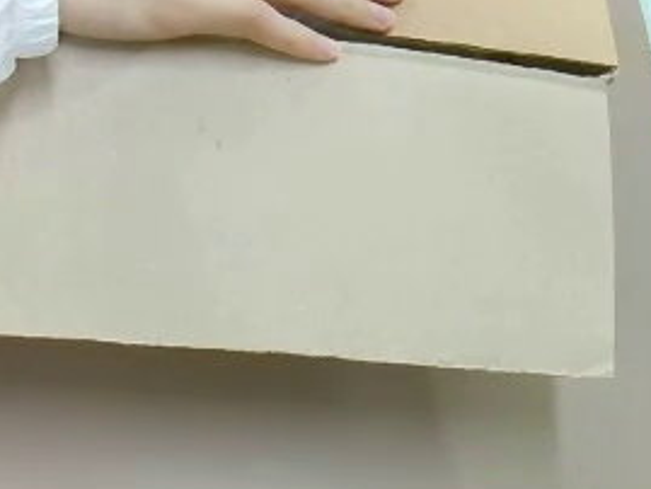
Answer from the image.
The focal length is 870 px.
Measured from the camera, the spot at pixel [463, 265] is 337 millimeters away.
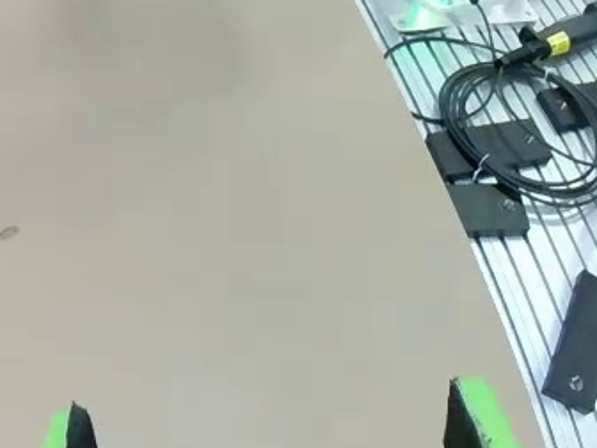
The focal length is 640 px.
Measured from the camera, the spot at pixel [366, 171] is 537 millimeters away.
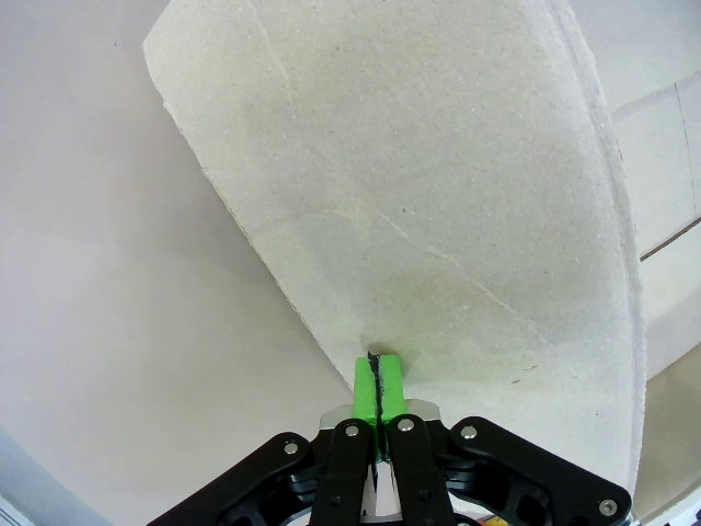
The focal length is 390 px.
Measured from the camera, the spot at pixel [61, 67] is 137 millimeters away.
